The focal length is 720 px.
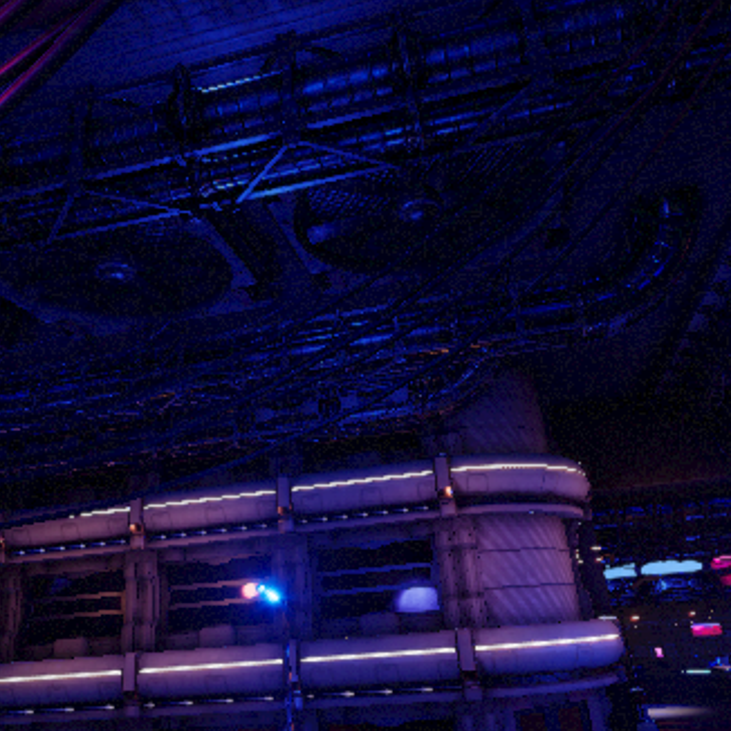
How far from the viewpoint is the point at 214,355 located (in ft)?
54.5

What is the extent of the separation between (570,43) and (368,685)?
697 inches

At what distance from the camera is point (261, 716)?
21.1 meters

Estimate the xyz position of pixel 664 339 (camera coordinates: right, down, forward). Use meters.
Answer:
(9.46, -0.90, 23.50)

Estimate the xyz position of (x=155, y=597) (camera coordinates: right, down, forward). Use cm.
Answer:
(-667, 724, 2274)

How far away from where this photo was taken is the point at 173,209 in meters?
8.16

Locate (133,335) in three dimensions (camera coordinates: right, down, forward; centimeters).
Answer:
(-643, -87, 1936)

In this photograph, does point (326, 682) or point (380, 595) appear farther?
point (380, 595)

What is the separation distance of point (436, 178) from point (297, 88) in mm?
5147

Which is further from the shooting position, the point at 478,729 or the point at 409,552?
the point at 409,552

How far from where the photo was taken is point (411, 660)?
19.8 meters

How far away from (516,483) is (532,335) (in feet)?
24.6

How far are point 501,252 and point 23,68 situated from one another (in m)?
11.2

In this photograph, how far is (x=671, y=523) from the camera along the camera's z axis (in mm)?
31974

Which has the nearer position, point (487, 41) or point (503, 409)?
point (487, 41)

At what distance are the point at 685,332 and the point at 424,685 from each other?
12590 mm

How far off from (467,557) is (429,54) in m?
16.4

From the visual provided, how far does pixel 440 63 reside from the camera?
731cm

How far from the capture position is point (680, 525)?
32118 millimetres

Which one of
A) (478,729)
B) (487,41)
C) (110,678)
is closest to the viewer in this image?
(487,41)

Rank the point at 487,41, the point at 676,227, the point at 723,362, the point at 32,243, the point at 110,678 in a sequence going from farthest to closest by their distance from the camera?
the point at 723,362
the point at 110,678
the point at 676,227
the point at 32,243
the point at 487,41

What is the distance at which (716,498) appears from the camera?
1239 inches

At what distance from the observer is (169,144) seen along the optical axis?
7.91 metres
